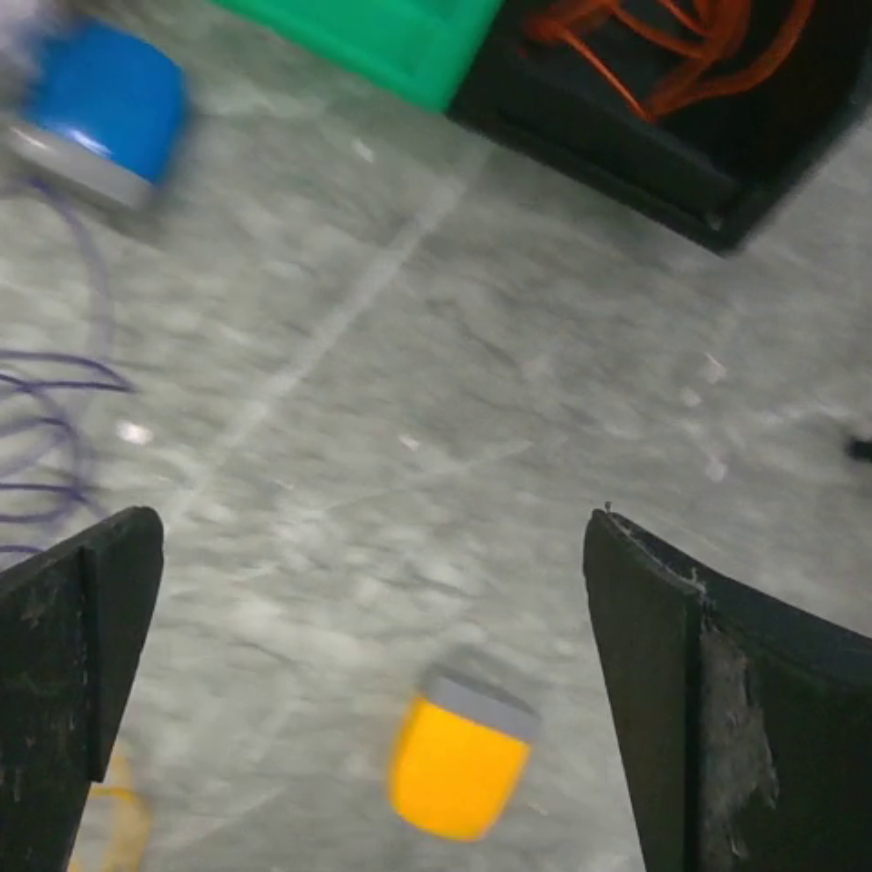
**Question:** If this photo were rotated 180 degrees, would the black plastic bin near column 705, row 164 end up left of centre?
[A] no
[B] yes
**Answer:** B

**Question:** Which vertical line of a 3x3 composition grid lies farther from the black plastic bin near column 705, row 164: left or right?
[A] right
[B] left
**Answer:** B

